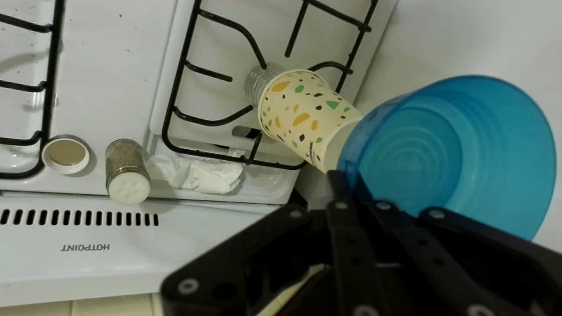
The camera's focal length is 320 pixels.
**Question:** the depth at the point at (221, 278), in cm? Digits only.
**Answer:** 8.8

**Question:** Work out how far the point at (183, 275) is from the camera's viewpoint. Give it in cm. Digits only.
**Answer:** 8.9

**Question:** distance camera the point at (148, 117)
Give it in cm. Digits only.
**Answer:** 39.7

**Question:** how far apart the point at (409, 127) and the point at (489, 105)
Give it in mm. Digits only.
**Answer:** 43

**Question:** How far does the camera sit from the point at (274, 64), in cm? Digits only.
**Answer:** 41.6

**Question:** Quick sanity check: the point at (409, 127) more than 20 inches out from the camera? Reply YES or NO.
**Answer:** NO

